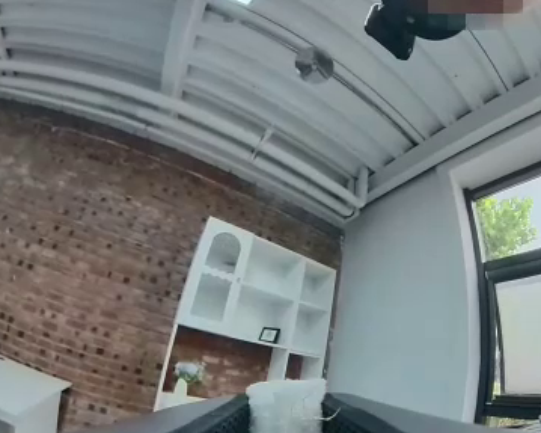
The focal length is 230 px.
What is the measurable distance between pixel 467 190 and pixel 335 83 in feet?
4.238

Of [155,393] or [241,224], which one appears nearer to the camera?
[155,393]

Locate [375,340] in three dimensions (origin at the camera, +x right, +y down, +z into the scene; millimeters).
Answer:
(777, 864, 1375)

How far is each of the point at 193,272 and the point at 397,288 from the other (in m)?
1.393

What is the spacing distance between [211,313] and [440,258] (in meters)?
1.487

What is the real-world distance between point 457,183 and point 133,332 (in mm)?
2505

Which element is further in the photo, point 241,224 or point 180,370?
point 241,224

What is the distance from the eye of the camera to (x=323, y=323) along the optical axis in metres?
1.445

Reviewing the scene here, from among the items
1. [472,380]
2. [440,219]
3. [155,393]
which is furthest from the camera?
[440,219]

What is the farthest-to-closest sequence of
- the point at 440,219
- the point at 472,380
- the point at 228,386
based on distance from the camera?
the point at 440,219 > the point at 228,386 > the point at 472,380

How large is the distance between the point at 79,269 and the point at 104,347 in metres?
0.508

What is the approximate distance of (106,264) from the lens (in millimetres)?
1243

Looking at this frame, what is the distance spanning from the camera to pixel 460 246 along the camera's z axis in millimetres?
1162

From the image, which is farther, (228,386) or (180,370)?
(228,386)

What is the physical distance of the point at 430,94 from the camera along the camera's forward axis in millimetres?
1385

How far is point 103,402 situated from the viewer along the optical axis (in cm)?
86.6

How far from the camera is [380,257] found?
173.6cm

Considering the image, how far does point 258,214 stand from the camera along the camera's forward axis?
190.9 centimetres

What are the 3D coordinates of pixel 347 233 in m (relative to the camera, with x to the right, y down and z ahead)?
(0.776, 0.148, 2.241)

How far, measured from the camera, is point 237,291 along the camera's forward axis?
1232 millimetres

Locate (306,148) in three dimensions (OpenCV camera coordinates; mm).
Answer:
(316, -613, 2066)

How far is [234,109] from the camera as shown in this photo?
1863 mm

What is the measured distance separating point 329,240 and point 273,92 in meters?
1.361
